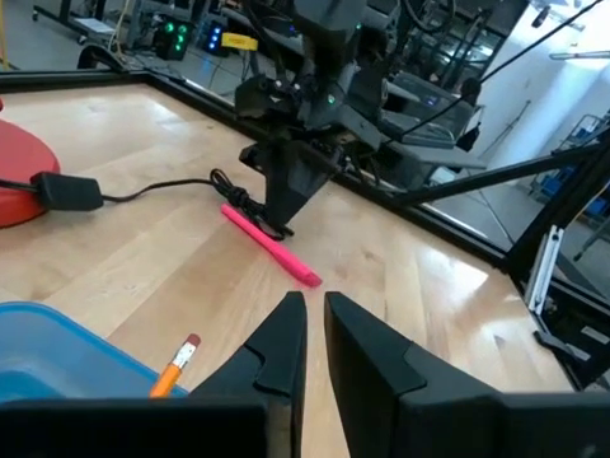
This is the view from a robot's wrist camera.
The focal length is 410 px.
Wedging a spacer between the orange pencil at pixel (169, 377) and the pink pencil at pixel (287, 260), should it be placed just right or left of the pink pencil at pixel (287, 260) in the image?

left

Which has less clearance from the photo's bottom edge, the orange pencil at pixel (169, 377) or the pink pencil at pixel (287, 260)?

the orange pencil

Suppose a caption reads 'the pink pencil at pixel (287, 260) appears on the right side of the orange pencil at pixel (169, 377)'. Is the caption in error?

no

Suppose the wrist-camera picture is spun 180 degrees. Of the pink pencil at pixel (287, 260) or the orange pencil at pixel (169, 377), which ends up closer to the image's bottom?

the pink pencil

